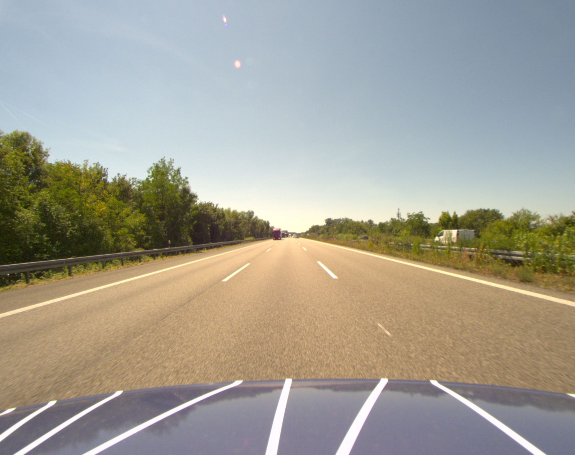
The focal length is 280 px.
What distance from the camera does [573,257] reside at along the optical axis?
786 centimetres

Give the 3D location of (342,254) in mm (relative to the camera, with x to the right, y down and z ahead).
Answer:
(4080, 2025, 20789)

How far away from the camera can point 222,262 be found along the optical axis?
17686mm

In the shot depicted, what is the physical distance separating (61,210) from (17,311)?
12.5 meters

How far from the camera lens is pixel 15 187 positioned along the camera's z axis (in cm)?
1368

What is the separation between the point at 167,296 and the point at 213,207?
124ft

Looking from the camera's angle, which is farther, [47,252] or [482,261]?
[47,252]

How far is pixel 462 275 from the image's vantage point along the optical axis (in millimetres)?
9791

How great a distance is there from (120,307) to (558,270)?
12158mm

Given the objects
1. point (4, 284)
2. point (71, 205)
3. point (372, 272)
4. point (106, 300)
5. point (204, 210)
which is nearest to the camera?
point (106, 300)

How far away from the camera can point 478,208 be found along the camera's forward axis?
167ft

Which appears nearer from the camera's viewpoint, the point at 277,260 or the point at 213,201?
the point at 277,260

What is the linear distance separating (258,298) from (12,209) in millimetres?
13473

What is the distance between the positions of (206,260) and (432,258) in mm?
14327

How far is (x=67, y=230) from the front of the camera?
16.5 meters

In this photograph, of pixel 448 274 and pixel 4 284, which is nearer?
pixel 448 274

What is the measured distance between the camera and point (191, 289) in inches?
352

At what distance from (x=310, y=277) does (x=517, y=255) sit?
7243 millimetres

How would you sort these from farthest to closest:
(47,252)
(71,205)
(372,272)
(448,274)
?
1. (71,205)
2. (47,252)
3. (372,272)
4. (448,274)

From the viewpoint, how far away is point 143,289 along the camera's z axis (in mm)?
9339

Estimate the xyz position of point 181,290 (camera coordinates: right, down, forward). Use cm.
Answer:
(-334, 198, 884)

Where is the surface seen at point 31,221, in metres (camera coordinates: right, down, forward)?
(-13.91, -0.31, 15.44)

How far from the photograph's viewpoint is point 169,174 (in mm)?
32209
